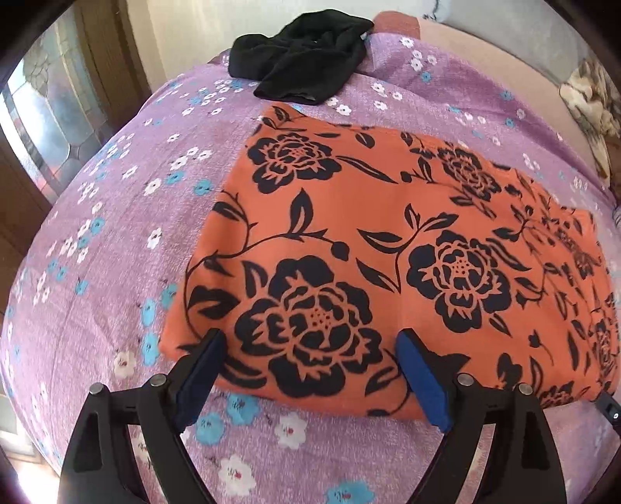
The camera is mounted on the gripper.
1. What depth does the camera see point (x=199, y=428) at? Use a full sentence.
In camera coordinates, point (x=199, y=428) has a depth of 10.1 cm.
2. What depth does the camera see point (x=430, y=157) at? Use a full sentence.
In camera coordinates, point (x=430, y=157) has a depth of 18.6 cm.
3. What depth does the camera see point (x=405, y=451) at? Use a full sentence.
In camera coordinates, point (x=405, y=451) has a depth of 9.6 cm.
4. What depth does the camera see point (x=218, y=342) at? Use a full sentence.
In camera coordinates, point (x=218, y=342) has a depth of 9.9 cm.
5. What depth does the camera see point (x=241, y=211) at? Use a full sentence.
In camera coordinates, point (x=241, y=211) has a depth of 14.8 cm.
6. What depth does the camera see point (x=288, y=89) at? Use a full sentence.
In camera coordinates, point (x=288, y=89) has a depth of 29.2 cm.
